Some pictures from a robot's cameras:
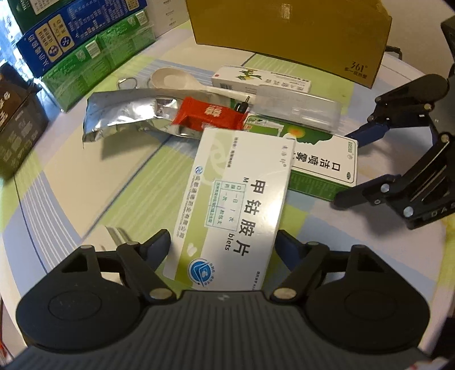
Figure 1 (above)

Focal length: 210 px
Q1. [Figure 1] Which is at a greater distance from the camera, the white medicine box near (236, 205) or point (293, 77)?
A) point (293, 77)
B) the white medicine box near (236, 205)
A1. A

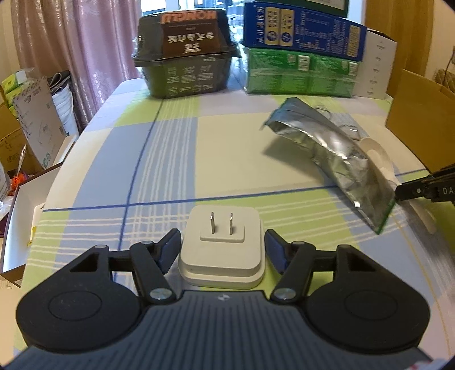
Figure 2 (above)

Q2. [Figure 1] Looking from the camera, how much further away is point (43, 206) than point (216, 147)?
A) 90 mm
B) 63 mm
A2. B

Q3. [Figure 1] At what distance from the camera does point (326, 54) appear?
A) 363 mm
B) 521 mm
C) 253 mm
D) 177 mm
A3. C

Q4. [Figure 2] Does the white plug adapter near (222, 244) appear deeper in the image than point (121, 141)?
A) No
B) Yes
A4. A

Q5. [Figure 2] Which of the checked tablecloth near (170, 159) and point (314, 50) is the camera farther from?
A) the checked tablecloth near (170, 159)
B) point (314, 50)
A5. B

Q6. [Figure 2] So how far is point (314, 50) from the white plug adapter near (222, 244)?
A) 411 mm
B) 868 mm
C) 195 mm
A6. A

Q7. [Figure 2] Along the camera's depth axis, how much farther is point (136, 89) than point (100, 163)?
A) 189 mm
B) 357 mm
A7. A

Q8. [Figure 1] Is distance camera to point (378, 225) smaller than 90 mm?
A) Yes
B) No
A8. B

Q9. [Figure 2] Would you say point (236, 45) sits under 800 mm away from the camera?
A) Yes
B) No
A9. A

